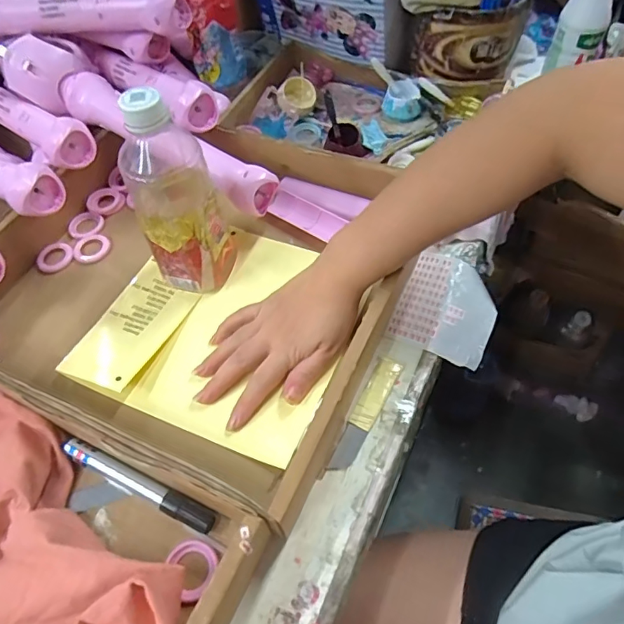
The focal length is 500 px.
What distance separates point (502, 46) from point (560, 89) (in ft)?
1.003

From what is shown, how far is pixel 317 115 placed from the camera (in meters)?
0.604

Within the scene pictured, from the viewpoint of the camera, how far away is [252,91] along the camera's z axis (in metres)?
0.593

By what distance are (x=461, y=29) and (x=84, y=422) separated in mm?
542

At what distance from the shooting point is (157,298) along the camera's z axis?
473mm

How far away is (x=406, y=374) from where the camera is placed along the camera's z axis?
422mm

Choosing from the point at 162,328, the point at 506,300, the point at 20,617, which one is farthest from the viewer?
the point at 506,300

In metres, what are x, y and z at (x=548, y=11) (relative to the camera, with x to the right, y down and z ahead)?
(0.325, -0.413, 0.680)

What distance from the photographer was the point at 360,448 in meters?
0.388

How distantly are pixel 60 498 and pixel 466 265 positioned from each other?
403mm

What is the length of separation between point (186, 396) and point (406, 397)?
183mm

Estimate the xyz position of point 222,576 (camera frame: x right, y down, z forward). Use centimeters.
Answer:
(-5.3, 15.7, 29.5)

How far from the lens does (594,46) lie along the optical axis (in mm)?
545

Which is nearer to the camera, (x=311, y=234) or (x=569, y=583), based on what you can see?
(x=569, y=583)

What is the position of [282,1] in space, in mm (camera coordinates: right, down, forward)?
(-35, -373, 595)

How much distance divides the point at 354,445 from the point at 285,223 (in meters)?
0.239

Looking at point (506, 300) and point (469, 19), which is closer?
point (469, 19)

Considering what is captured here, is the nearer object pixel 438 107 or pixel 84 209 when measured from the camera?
pixel 84 209

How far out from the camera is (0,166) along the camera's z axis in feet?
1.552

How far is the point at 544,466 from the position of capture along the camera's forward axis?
105.9 cm

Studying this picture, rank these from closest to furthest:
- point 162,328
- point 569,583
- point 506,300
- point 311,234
point 569,583
point 162,328
point 311,234
point 506,300

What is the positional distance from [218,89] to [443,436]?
858mm

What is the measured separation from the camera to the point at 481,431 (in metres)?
1.111
